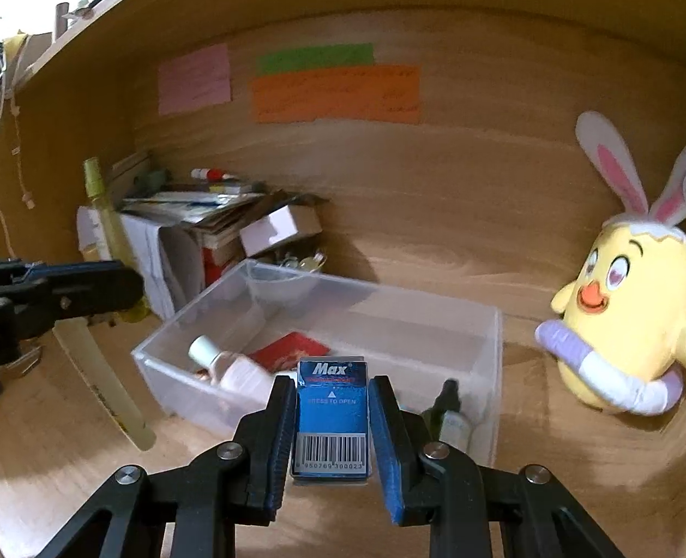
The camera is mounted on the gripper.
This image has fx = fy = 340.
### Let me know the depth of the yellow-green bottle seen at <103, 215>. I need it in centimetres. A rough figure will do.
32 cm.

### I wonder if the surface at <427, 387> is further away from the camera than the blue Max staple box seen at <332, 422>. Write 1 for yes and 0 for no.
1

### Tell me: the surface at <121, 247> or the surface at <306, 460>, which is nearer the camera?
The surface at <306, 460>.

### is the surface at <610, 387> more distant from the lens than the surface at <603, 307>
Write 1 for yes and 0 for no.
0

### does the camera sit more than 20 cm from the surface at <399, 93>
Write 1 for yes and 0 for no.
1

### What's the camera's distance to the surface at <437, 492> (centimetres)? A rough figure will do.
6 cm.

